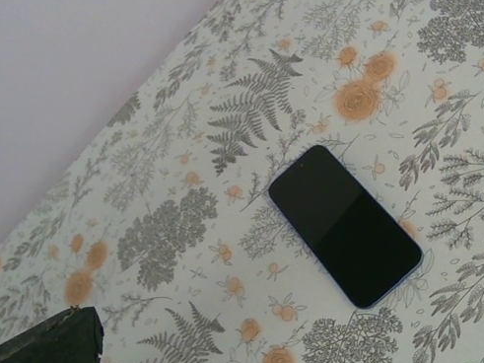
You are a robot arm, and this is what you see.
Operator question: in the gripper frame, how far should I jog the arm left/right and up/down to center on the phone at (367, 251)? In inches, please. It's 2.3 in to the right and 5.3 in down in the gripper's frame.
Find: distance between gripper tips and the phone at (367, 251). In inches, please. About 10.6 in from the phone at (367, 251).
